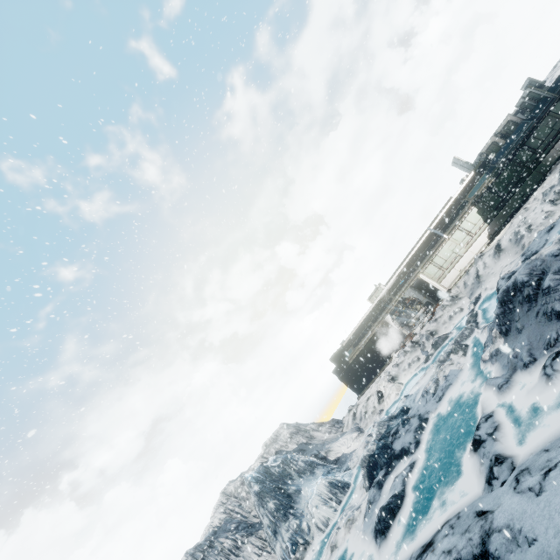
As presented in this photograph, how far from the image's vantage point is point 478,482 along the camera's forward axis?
26.0 feet

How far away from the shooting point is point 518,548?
17.4 feet

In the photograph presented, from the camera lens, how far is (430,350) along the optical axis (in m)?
20.8

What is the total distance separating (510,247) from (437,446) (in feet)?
49.0

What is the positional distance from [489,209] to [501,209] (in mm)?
813

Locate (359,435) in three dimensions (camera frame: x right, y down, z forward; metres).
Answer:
(6.28, 12.32, 22.22)

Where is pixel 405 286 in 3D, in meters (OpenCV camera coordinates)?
(12.25, 0.64, 27.31)

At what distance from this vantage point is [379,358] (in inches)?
1131

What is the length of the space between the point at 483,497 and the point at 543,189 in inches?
899

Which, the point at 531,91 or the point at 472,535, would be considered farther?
the point at 531,91

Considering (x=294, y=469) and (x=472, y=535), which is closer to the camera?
(x=472, y=535)

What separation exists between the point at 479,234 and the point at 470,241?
861 millimetres

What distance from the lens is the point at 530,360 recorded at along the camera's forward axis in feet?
30.3

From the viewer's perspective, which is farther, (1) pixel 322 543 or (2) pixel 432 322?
(2) pixel 432 322

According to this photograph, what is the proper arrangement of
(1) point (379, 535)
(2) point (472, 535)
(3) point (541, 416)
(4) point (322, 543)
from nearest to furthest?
(2) point (472, 535) → (3) point (541, 416) → (1) point (379, 535) → (4) point (322, 543)

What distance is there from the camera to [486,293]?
18.9 meters

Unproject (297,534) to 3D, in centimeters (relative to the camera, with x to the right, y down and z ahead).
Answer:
(105, 1559, 1717)

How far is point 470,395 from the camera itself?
1188 cm

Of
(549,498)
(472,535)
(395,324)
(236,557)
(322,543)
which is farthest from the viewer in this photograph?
(395,324)

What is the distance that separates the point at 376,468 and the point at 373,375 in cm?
1606

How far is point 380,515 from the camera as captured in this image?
10.6m

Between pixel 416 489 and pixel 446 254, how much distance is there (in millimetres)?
19981

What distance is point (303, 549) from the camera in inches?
629
